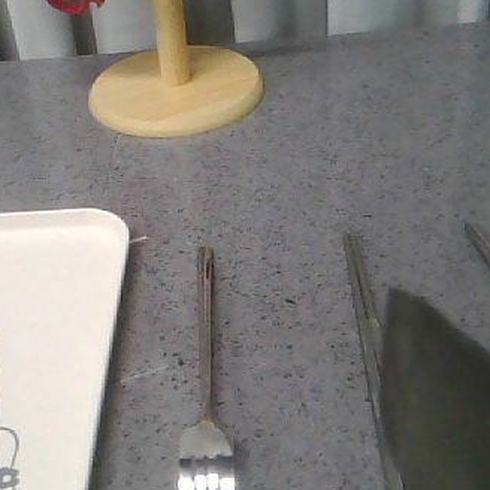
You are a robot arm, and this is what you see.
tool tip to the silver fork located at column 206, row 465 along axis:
16.1 cm.
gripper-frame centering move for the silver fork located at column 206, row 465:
Right by 0.9 cm, then down by 16.6 cm.
